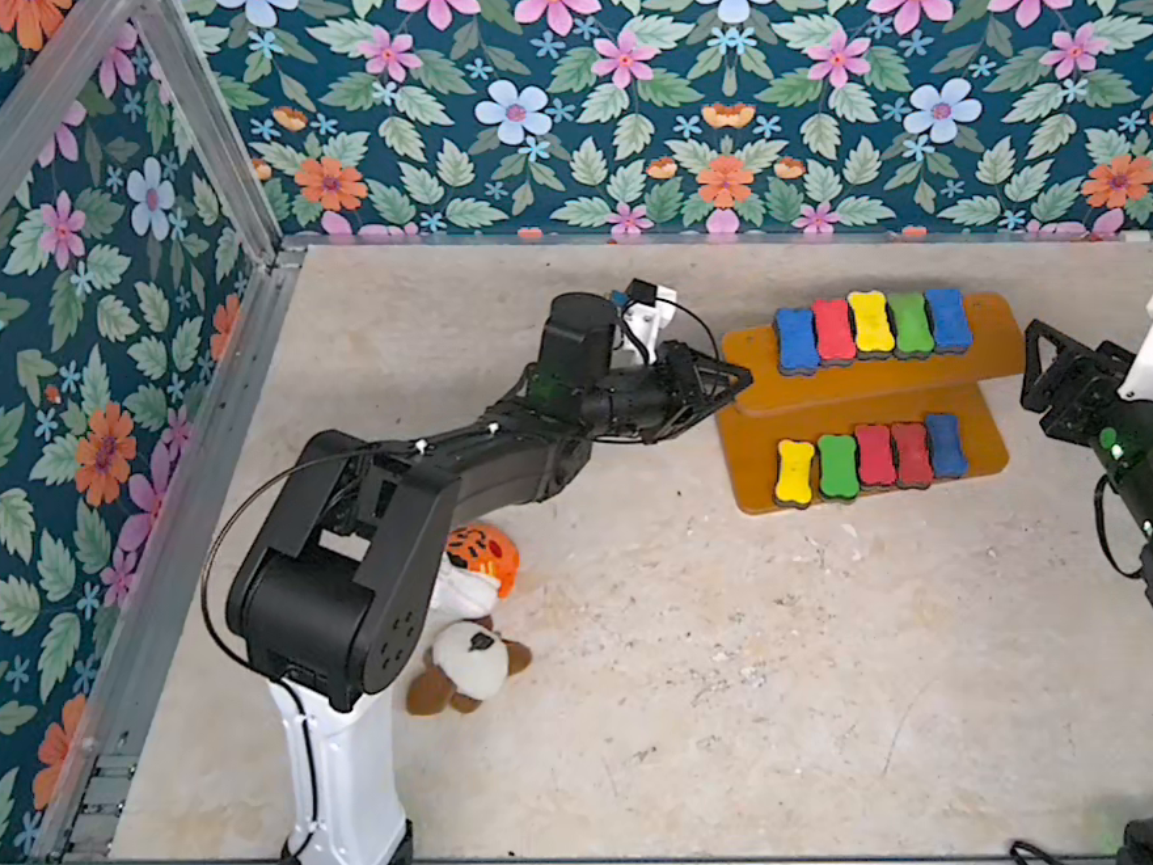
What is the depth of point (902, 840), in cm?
79.5
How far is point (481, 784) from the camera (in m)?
0.83
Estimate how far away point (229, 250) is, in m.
1.21
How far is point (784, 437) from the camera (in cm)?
100.6
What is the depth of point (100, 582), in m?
0.94
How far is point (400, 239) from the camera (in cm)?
126.2
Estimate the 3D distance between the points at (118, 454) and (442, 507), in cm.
62.1
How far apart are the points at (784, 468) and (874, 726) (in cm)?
25.6
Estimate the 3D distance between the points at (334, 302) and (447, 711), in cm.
53.7
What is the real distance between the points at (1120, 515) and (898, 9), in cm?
57.8
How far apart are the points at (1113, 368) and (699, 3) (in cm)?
57.3
